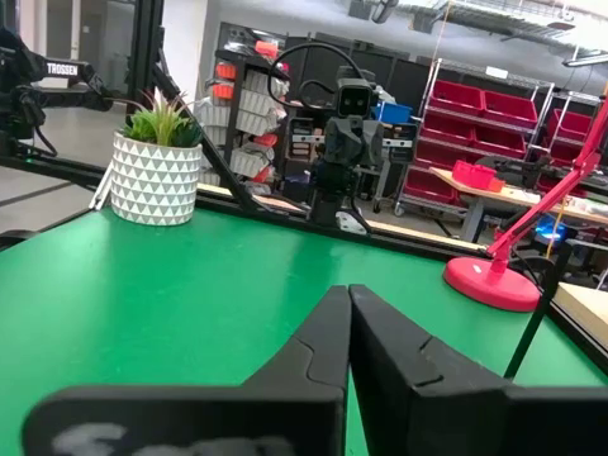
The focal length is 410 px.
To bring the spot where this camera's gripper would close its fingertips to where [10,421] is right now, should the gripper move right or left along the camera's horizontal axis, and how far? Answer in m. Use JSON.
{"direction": "left", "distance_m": 0.196}

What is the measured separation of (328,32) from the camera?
453.5 cm

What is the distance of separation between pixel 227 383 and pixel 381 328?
0.937 ft

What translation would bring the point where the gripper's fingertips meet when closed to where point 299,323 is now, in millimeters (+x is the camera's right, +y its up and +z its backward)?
(-16, -83, -334)

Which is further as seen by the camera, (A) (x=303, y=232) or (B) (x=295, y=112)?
(A) (x=303, y=232)

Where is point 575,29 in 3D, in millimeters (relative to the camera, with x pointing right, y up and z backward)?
(2850, 2080, -4291)

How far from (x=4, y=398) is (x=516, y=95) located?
4.882m

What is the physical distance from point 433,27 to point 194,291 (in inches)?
191.37

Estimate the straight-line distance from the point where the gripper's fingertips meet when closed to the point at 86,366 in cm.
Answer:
28.7

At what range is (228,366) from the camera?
13.83 inches

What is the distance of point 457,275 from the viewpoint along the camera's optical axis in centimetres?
62.9

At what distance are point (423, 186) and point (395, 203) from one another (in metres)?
0.337

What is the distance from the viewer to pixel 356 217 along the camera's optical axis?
76.4 cm

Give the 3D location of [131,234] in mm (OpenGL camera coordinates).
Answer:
(-237, -10, -568)

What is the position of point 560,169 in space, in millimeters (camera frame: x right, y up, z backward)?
(1985, 456, -3164)

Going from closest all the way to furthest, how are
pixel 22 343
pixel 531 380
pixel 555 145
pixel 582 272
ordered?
pixel 22 343
pixel 531 380
pixel 582 272
pixel 555 145

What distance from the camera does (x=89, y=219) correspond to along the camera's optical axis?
0.584m

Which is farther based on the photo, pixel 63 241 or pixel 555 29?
pixel 555 29

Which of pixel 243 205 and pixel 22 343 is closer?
pixel 22 343

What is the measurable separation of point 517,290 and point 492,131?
3.838m

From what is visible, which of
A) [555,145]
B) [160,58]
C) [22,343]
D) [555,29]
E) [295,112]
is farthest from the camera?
[555,29]

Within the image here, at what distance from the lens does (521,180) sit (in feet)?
10.127

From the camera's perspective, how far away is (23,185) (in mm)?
3288

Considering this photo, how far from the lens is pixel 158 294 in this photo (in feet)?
1.434

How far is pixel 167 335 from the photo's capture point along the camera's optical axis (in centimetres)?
37.6

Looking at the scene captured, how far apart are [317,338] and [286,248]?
56.5 centimetres

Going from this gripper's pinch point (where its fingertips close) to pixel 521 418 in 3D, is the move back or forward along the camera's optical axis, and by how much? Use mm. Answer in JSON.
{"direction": "back", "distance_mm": 73}
